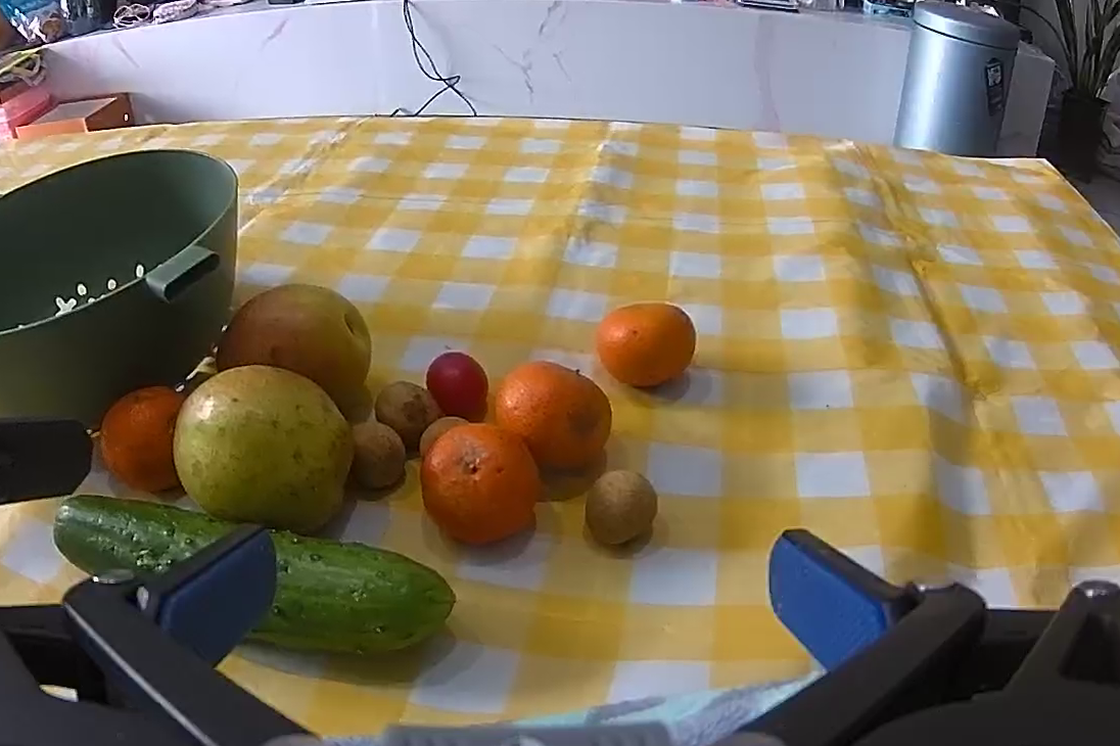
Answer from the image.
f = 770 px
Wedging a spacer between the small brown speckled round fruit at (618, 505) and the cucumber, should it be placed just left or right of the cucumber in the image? right
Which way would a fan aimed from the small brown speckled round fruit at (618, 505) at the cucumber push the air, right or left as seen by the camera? left
